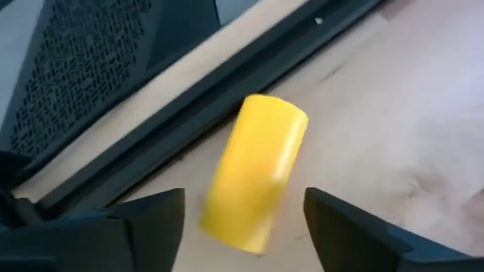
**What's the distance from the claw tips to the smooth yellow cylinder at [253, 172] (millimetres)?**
12 millimetres

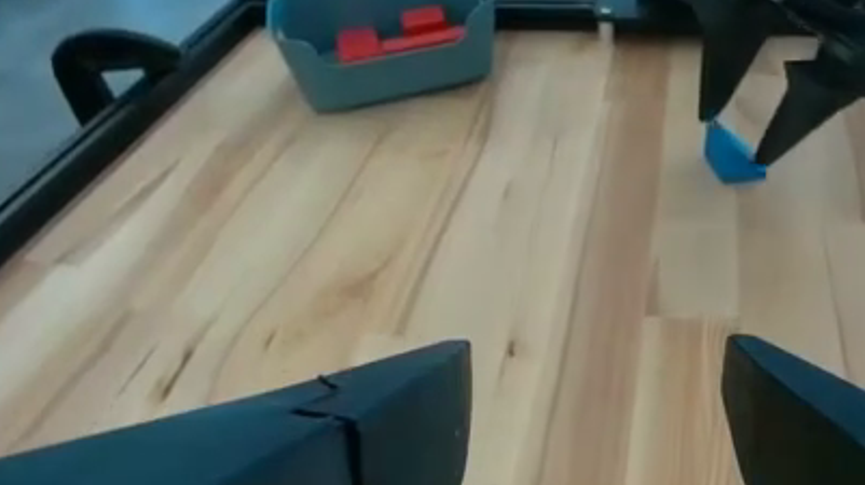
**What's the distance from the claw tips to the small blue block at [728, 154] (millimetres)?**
319 millimetres

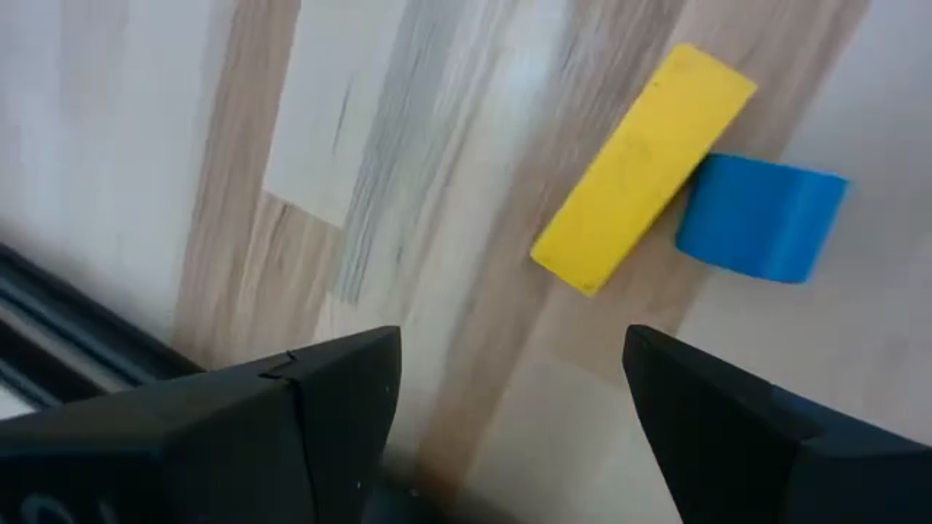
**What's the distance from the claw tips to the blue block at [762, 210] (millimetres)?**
83 millimetres

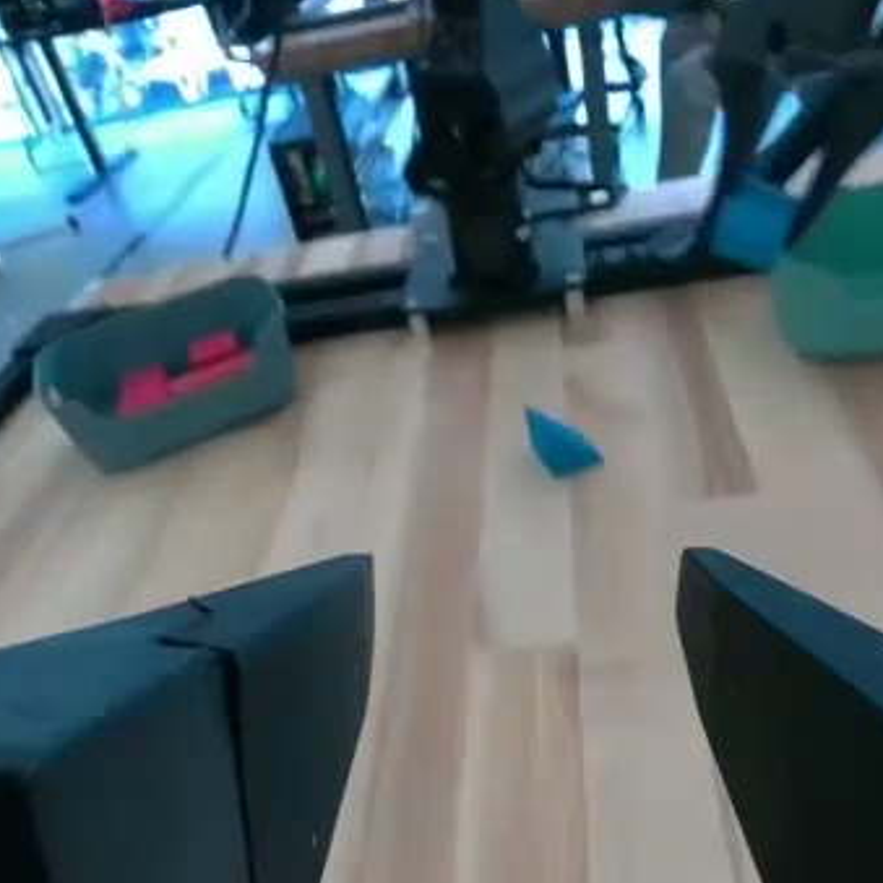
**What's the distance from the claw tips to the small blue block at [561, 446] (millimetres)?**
327 millimetres

